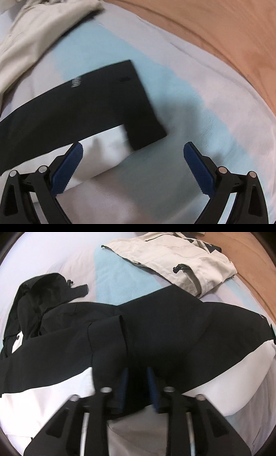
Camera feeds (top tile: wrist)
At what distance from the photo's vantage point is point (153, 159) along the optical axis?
0.453ft

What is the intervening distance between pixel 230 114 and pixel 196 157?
121 mm

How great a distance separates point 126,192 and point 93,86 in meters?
0.15

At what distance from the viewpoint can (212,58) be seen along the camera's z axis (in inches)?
7.58

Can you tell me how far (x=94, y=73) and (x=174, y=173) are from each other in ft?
0.59

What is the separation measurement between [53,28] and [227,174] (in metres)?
0.38

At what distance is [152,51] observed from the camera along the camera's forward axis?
0.21 metres

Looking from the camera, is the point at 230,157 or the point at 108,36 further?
the point at 108,36

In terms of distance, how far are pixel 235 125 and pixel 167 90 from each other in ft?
0.39

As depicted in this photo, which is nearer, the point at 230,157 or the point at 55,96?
the point at 230,157

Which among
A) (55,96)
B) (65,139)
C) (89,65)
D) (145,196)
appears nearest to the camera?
(145,196)

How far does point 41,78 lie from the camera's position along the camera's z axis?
0.20m

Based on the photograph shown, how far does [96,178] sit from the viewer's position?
12.8 centimetres

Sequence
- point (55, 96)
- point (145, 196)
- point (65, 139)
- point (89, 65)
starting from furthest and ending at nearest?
1. point (89, 65)
2. point (55, 96)
3. point (65, 139)
4. point (145, 196)

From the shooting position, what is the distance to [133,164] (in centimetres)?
13.6

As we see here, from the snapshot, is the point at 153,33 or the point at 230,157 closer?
the point at 230,157

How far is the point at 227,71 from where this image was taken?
179 millimetres

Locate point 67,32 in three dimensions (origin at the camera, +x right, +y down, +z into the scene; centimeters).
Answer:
(-19.3, -21.8, 25.1)

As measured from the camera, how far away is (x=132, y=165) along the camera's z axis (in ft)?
0.44

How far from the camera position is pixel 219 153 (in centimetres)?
13.2

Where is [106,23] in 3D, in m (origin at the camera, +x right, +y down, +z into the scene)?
(-0.080, -0.231, 0.258)

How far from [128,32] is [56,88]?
0.19 meters

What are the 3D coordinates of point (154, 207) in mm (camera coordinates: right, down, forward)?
(20, 112, 115)
